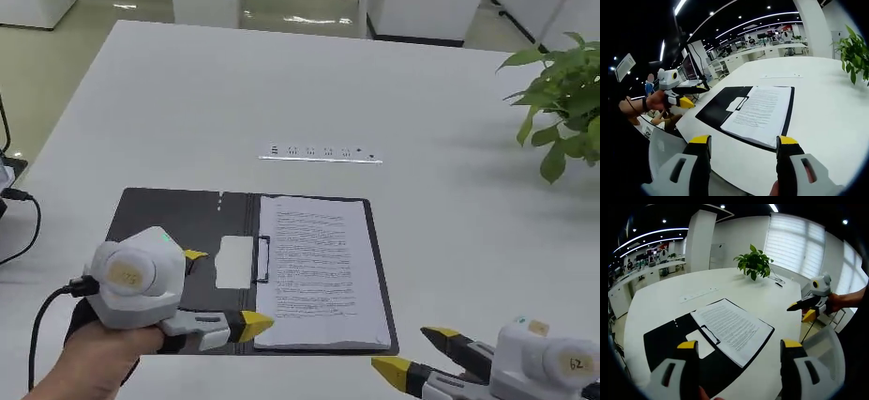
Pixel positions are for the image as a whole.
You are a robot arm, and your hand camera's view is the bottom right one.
> How far does the pages at (730, 327) lie from the point of view of this shot?
A) 1.8 ft
B) 3.2 ft
C) 1.0 ft
D) 0.6 ft
C
> I want to know how far the spot at pixel (760, 311) is from the camera.
A) 0.2 ft
B) 1.5 ft
C) 0.7 ft
D) 0.3 ft
B
> How far does the spot at pixel (696, 260) lie from the point of view of this shot?
A) 7.6 ft
B) 4.4 ft
A
